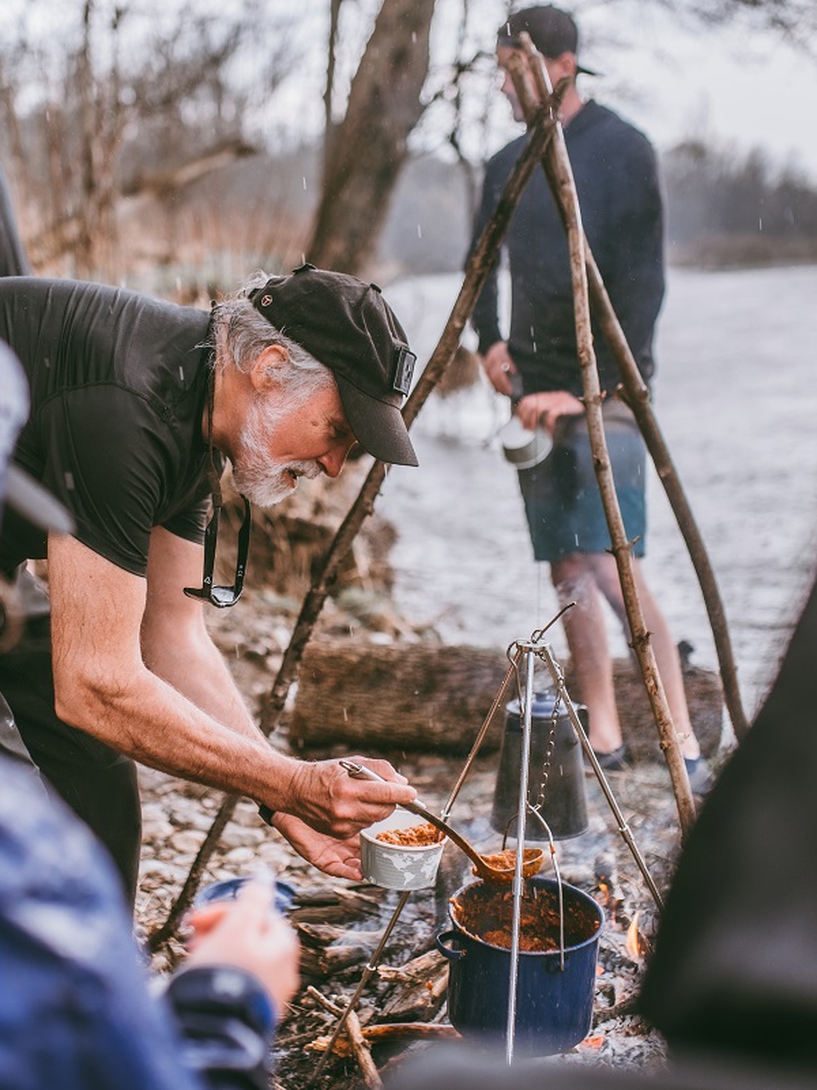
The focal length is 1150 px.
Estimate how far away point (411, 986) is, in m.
3.193
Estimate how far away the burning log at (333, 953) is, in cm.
343.2
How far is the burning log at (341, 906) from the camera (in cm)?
370.3
